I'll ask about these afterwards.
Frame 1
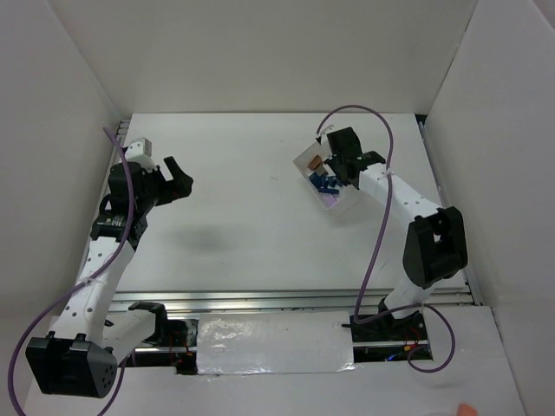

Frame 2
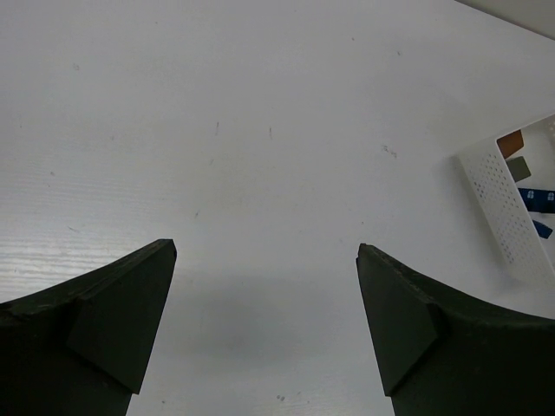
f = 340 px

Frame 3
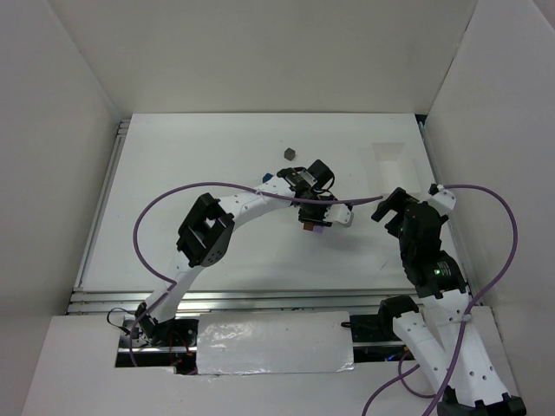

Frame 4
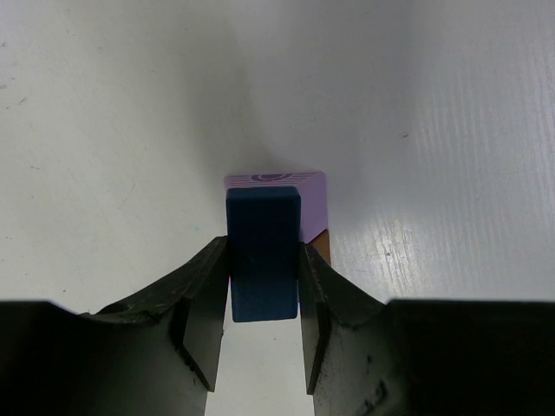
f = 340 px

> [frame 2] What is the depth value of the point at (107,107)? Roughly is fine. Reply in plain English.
14 inches from the camera.
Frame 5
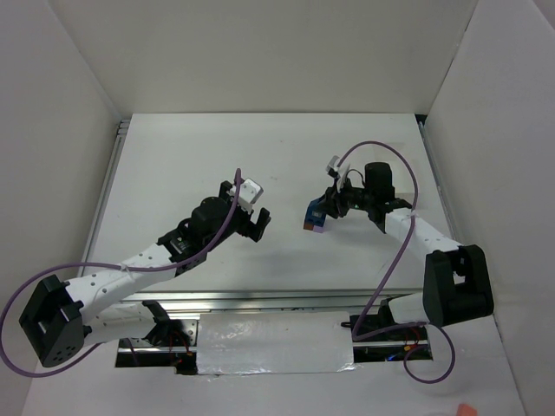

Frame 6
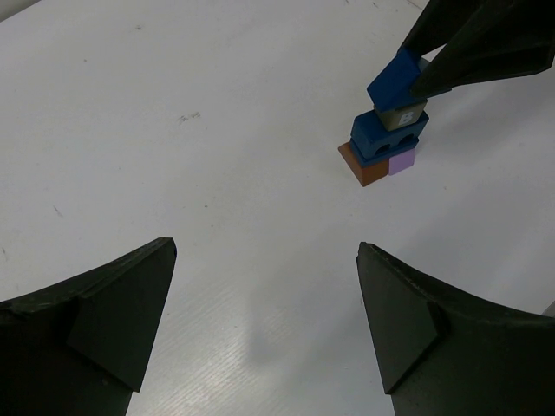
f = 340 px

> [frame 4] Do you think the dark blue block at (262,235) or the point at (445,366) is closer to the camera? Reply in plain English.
It looks like the point at (445,366) is nearer.
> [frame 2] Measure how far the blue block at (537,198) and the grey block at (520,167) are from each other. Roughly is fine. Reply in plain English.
Around 2 inches, point to point.
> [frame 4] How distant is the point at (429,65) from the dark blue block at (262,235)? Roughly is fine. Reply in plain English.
About 4 inches, straight-line.
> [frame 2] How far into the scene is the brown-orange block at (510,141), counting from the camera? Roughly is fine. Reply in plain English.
That's 22 inches.
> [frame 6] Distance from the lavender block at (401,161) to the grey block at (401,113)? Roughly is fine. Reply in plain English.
Around 3 inches.
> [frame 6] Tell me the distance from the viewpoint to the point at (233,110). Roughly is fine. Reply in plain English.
Maybe 15 inches.
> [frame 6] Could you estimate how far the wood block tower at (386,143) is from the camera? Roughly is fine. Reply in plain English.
That's 12 inches.
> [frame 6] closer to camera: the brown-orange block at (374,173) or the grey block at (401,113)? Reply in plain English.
The grey block sits closer.
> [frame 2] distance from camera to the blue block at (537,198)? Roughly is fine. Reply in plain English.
Its depth is about 21 inches.
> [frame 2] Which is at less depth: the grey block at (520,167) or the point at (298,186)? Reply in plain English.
That would be the point at (298,186).
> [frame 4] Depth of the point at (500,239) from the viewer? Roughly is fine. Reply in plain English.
It's roughly 6 inches from the lens.
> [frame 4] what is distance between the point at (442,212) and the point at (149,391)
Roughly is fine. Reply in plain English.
Around 6 inches, point to point.
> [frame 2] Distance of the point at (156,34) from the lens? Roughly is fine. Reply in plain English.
The camera is 15 inches from the point at (156,34).
